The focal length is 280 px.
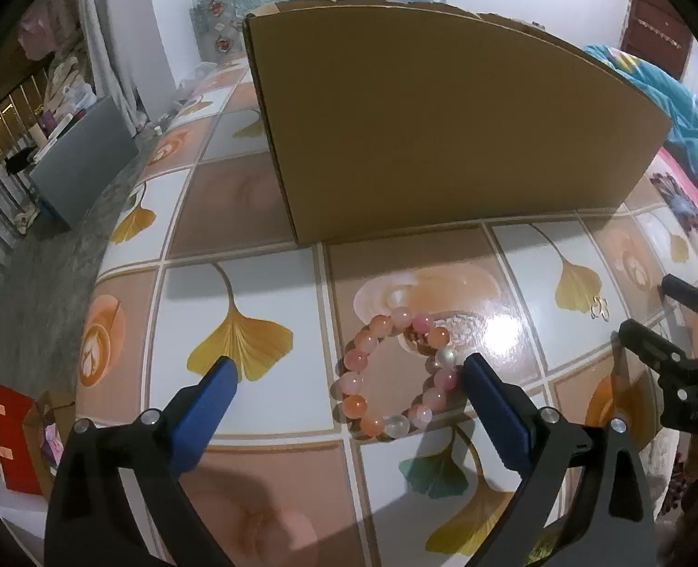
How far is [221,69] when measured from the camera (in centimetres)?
35.2

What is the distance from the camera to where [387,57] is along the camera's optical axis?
67 millimetres

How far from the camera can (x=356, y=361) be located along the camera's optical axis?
0.12 metres

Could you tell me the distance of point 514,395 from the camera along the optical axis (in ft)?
0.25

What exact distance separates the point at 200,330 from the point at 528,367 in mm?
160

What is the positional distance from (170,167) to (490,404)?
0.27m

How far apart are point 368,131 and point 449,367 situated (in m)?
0.10

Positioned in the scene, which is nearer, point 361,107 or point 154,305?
point 361,107

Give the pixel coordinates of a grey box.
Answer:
[82, 159]

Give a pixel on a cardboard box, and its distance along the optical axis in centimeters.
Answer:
(440, 122), 9.2 centimeters

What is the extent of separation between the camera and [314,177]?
0.359 ft

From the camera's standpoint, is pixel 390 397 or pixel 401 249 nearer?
pixel 390 397

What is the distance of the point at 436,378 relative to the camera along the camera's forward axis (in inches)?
4.42

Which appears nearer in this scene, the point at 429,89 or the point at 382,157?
the point at 429,89

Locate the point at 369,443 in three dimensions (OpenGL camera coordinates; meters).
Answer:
(0.008, -0.064, -0.100)

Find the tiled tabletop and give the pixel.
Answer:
(238, 292)

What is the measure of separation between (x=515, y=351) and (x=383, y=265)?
7.9 centimetres

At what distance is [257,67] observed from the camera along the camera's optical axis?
0.07m

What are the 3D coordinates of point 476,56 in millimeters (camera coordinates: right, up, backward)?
(44, 78, -65)

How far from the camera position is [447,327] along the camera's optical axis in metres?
0.12
